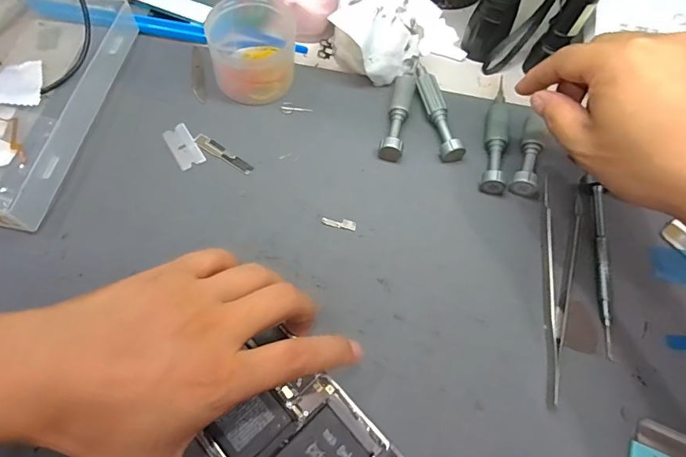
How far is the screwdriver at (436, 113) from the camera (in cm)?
33.4
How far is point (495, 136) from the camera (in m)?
0.317
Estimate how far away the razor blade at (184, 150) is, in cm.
32.2
